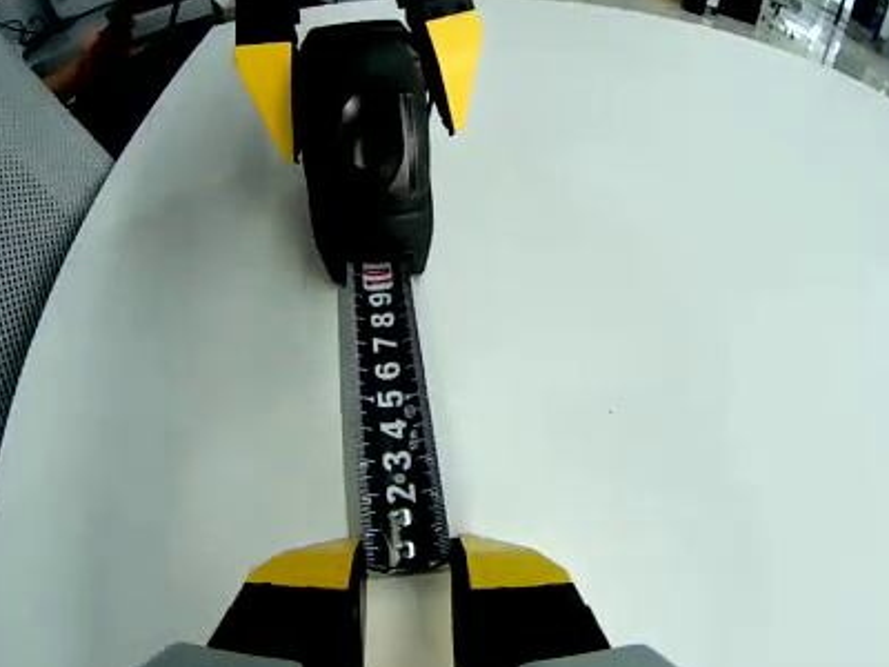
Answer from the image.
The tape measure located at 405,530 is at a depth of 12 cm.
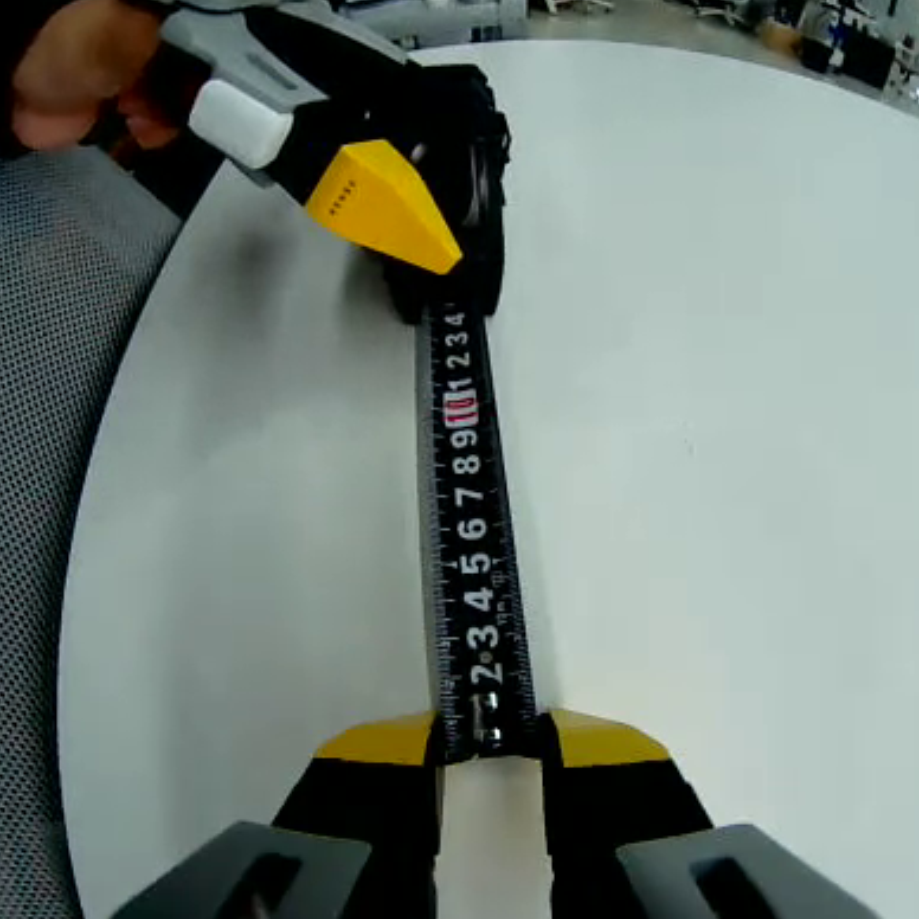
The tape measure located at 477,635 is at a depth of 12 cm.
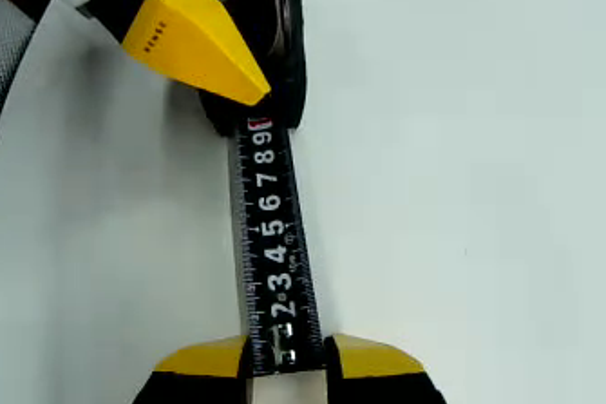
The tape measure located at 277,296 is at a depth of 12 cm.
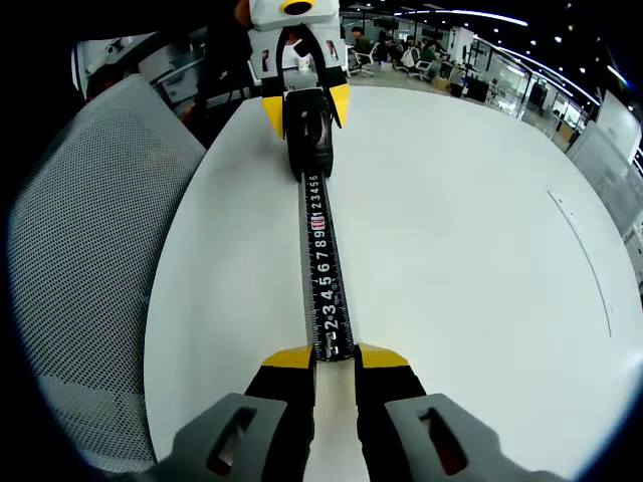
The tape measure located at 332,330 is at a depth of 12 cm.
